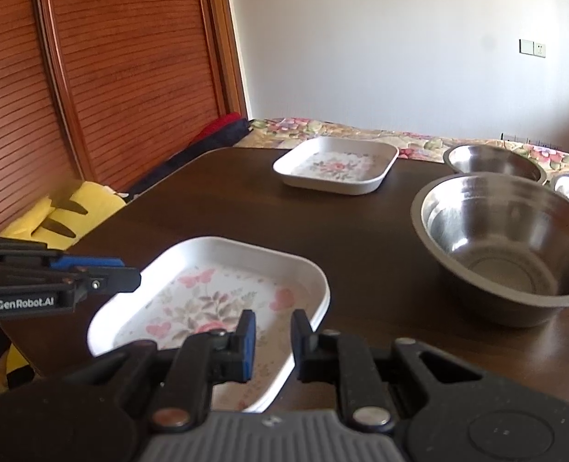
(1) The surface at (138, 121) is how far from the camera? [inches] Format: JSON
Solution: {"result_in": 36.9}
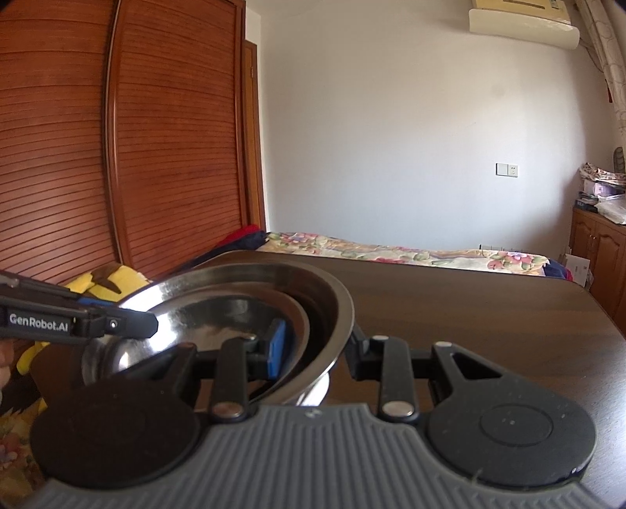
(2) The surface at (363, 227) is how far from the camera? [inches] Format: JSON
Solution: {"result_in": 83.4}
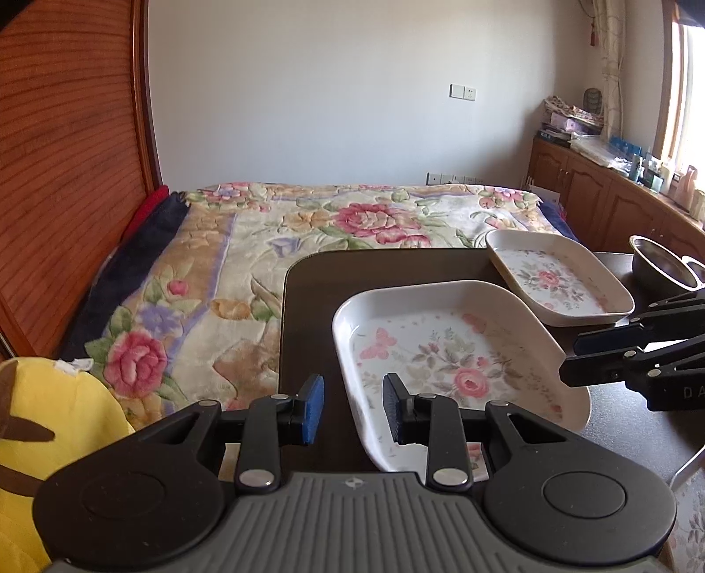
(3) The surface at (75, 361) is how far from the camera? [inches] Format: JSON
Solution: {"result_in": 11.6}
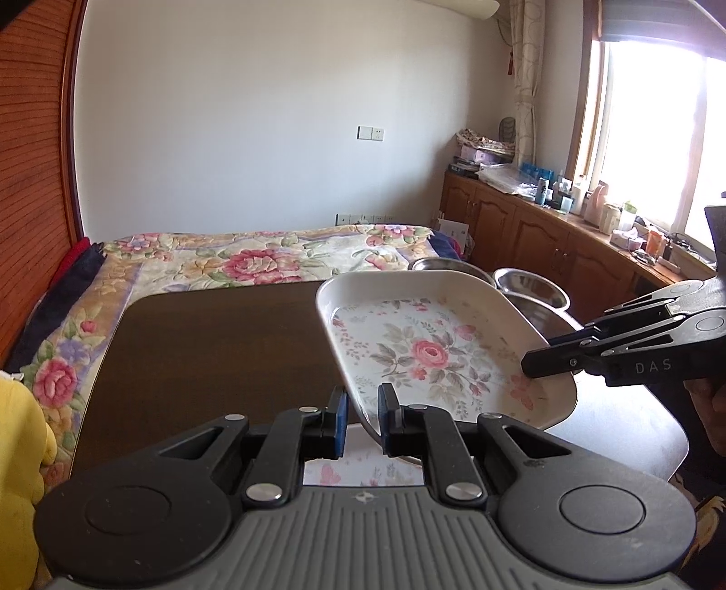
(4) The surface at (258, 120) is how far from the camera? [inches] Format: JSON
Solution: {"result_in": 63.2}
